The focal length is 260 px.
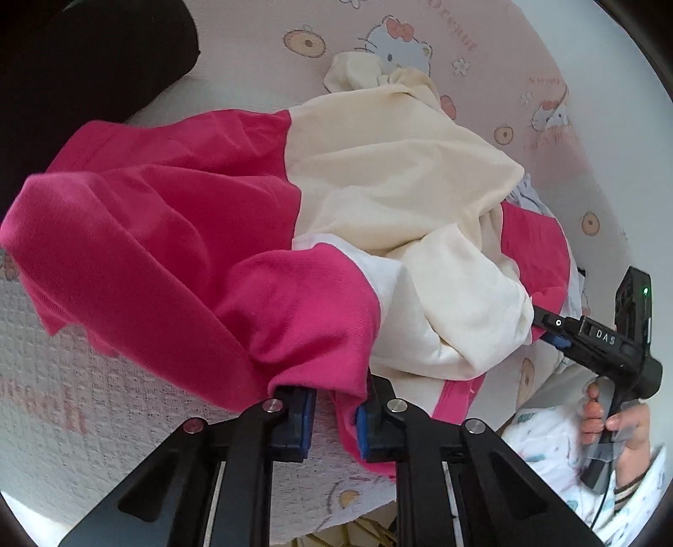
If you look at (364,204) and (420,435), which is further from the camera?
(364,204)

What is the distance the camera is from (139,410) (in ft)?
0.297

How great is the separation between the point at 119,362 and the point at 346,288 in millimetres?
120

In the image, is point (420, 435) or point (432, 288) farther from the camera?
point (432, 288)

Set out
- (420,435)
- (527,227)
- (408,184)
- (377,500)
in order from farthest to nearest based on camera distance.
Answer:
(527,227)
(408,184)
(377,500)
(420,435)

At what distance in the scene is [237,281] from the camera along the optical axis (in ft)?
0.365

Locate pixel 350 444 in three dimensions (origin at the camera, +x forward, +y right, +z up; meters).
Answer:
(0.121, 0.009, -0.087)

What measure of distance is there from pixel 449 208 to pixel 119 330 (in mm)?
217

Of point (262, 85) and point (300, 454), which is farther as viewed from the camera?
point (262, 85)

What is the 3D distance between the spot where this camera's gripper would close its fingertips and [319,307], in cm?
4.7

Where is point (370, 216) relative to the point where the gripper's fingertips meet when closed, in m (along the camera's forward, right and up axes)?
(0.027, 0.023, 0.078)

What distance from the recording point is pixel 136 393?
9.4 centimetres

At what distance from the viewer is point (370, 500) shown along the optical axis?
0.121 metres

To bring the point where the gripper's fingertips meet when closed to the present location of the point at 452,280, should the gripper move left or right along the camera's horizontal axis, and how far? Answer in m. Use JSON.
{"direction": "right", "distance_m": 0.070}

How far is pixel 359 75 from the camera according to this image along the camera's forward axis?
9.18 inches

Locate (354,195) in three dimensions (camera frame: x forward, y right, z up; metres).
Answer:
(0.164, 0.014, 0.059)

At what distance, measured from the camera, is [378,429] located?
0.068m

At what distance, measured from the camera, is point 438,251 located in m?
0.150

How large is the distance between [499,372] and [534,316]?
67 mm

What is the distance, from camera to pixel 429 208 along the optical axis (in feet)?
0.581

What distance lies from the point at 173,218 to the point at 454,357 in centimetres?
15.6

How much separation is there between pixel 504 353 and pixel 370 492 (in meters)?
0.121

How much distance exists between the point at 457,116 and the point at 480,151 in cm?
45.5

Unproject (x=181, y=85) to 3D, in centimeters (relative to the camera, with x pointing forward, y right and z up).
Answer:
(17.1, -15.5, 20.2)

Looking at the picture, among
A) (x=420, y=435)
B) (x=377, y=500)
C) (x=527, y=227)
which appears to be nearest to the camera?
(x=420, y=435)

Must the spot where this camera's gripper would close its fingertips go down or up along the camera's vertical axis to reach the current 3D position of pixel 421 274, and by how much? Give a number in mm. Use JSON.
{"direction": "up", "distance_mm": 40}

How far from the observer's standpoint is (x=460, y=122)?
1.622ft
